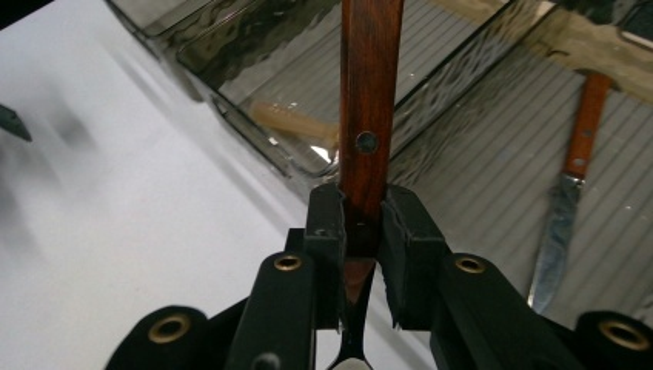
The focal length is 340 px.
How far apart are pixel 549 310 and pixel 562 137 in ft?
0.43

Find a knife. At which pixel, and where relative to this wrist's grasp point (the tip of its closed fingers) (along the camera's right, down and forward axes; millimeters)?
[565,208], offset (155, 10, 115)

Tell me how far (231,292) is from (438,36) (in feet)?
0.95

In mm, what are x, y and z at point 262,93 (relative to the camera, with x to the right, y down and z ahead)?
(-60, -86, 314)

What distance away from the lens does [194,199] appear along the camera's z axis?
0.896ft

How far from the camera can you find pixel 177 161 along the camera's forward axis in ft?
0.96

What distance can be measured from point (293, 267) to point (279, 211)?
0.632ft

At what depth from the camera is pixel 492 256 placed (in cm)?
22.3

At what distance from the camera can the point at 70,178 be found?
30.2 cm

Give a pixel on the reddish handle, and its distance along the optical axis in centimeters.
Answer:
(370,99), 8.0 centimeters

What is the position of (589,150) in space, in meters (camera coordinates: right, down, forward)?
(0.188, -0.025, 0.237)

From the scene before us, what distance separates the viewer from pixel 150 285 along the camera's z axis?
9.65 inches

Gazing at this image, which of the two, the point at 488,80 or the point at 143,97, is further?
the point at 143,97

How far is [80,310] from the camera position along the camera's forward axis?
24.4 cm

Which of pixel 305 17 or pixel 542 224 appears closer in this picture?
pixel 542 224

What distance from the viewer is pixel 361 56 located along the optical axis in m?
0.08

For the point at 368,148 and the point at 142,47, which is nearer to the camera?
the point at 368,148

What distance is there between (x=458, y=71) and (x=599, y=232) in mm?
142

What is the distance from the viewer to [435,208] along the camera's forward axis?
0.24 m
